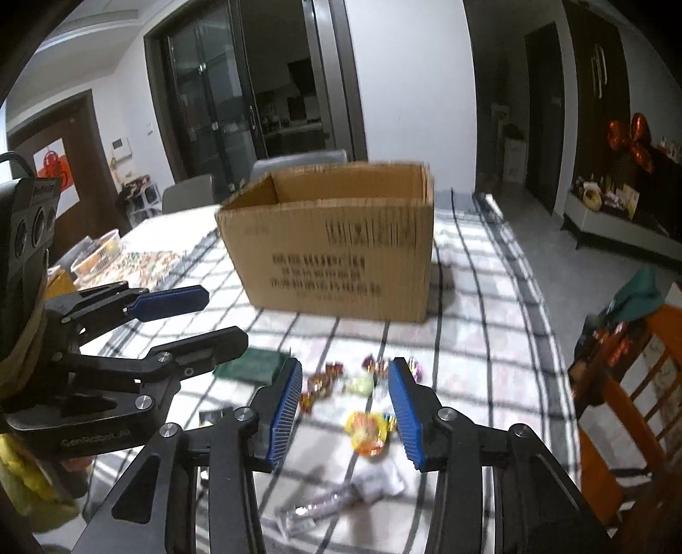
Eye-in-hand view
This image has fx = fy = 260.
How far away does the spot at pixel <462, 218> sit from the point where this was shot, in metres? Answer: around 0.494 metres
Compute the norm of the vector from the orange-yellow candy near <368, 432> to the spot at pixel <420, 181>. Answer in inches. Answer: around 11.8 inches
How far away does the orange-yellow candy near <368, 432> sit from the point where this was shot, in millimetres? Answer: around 195 millimetres
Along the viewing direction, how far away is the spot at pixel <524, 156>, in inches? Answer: around 93.2 inches
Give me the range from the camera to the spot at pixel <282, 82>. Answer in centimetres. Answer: around 270.7 centimetres
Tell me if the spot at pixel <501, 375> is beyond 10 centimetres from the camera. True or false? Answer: true
